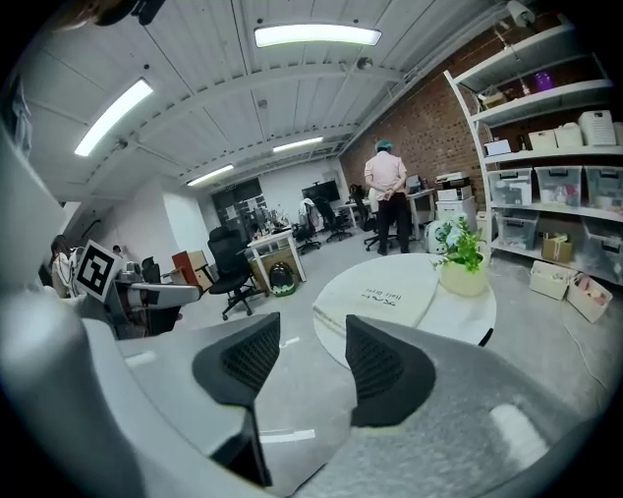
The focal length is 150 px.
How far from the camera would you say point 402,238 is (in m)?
1.755

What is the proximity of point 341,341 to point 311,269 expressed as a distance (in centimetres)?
209.9

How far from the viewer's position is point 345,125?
3061mm

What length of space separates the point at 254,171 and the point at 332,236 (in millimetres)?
3097

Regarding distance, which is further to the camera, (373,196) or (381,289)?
(373,196)

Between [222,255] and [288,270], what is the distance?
2.933ft

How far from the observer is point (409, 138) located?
1.944m

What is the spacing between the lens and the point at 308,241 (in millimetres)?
3882

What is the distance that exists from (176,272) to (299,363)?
2.985m

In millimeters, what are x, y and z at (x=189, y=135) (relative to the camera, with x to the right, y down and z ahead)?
(-2046, -1878, 1640)

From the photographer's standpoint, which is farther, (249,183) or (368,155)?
(249,183)

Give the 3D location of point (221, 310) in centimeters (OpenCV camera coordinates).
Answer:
(-126.4, 88.6, 183.4)

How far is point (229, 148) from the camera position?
103.64 inches

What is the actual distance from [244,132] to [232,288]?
2.849m

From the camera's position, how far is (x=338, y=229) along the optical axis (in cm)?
408.5

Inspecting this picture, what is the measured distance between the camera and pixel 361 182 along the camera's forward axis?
13.245 ft

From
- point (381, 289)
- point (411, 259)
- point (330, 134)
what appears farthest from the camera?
point (330, 134)

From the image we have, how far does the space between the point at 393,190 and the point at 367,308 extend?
1.664 metres

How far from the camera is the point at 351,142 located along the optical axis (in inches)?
138.49

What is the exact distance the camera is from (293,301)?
5.441 ft

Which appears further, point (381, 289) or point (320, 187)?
point (320, 187)

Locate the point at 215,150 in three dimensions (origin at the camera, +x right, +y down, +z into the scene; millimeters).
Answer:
(-2060, -2091, 2475)

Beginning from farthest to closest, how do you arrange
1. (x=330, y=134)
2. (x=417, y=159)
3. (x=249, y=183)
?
(x=249, y=183)
(x=330, y=134)
(x=417, y=159)
